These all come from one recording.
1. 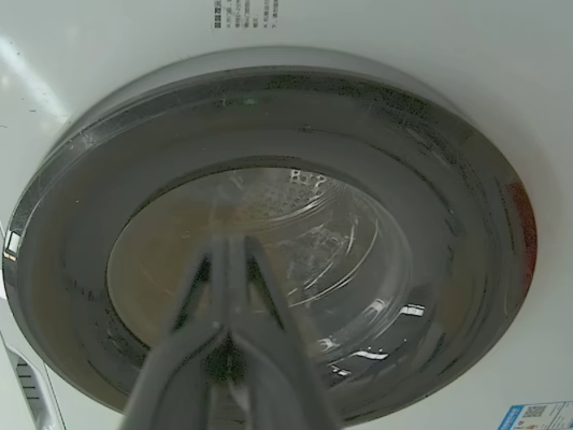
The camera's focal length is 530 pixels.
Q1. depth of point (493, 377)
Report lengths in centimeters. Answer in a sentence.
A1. From the viewpoint of this photo, point (493, 377) is 68.9 centimetres away.

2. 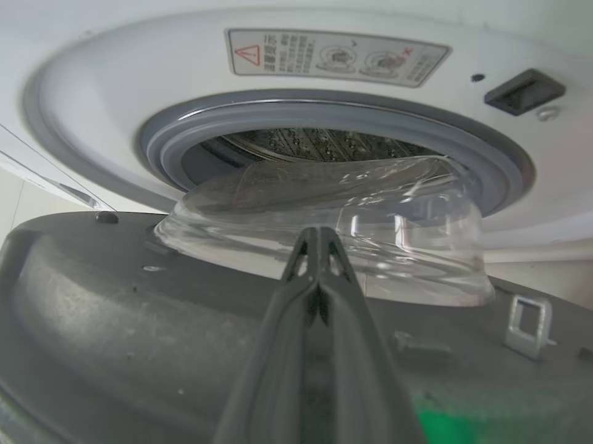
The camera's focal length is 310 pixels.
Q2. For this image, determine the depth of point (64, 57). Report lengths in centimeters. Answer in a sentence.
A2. Point (64, 57) sits 13.6 centimetres from the camera.

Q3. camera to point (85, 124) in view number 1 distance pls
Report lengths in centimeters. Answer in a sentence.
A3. Point (85, 124) in view number 1 has a depth from the camera of 38.0 centimetres.

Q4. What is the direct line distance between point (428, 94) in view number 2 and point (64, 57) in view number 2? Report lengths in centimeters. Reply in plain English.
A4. Straight-line distance, point (428, 94) in view number 2 to point (64, 57) in view number 2: 17.1 centimetres.

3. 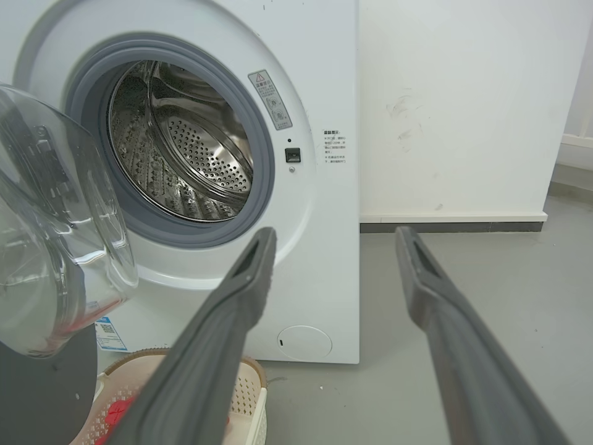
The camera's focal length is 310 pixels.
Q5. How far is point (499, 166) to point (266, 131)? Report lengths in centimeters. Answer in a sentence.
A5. The actual distance between point (499, 166) and point (266, 131) is close to 89.4 centimetres.

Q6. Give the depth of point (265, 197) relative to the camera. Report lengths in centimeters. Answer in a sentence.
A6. Relative to the camera, point (265, 197) sits at a depth of 51.3 centimetres.

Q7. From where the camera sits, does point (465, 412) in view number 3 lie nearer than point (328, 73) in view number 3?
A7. yes

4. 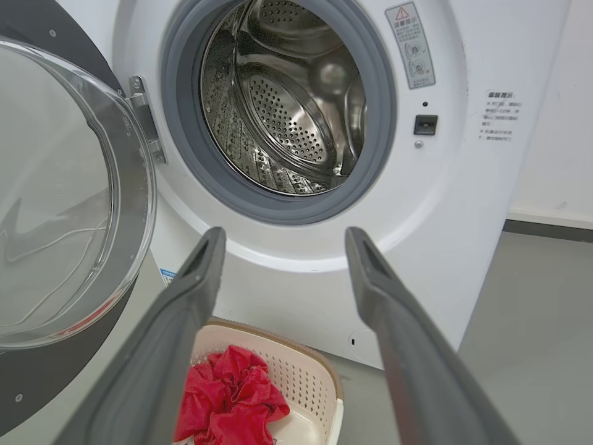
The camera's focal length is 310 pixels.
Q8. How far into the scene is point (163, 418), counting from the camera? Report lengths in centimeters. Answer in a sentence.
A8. The distance from the camera to point (163, 418) is 6.0 centimetres.

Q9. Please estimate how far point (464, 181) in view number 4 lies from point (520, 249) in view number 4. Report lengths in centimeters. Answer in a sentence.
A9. The distance from point (464, 181) in view number 4 to point (520, 249) in view number 4 is 72.7 centimetres.

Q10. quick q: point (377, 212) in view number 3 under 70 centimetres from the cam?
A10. no

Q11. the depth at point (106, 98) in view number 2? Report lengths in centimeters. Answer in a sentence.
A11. Point (106, 98) in view number 2 lies at roughly 18.2 centimetres from the camera.

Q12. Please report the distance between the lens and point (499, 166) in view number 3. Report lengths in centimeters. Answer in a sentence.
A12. From where the picture was taken, point (499, 166) in view number 3 is about 96.6 centimetres away.

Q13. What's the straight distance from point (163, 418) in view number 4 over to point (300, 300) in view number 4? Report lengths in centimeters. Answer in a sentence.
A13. Taking depth into account, point (163, 418) in view number 4 and point (300, 300) in view number 4 are 51.2 centimetres apart.

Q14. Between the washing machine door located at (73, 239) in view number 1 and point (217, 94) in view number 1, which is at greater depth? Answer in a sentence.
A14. For the washing machine door located at (73, 239) in view number 1 versus point (217, 94) in view number 1, the deeper object is the washing machine door located at (73, 239) in view number 1.

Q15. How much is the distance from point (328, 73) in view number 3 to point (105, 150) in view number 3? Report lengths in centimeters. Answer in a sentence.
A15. Measured point to point, point (328, 73) in view number 3 and point (105, 150) in view number 3 are 44.2 centimetres apart.

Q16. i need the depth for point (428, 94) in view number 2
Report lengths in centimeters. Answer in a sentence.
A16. Seen from the camera, point (428, 94) in view number 2 lies at a depth of 14.9 centimetres.

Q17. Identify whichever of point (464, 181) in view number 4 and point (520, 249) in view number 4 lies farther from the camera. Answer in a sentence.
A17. Comparing point (520, 249) in view number 4 and point (464, 181) in view number 4, the more distant object is point (520, 249) in view number 4.

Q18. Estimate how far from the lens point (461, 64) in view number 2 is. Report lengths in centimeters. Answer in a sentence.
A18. Looking through the camera, point (461, 64) in view number 2 is about 12.2 centimetres away.

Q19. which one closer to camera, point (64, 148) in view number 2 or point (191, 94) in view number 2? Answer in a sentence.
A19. In the comparison between point (64, 148) in view number 2 and point (191, 94) in view number 2, the closer to the camera is point (191, 94) in view number 2.

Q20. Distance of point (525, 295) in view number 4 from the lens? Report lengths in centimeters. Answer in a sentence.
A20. Point (525, 295) in view number 4 lies at roughly 76.1 centimetres from the camera.

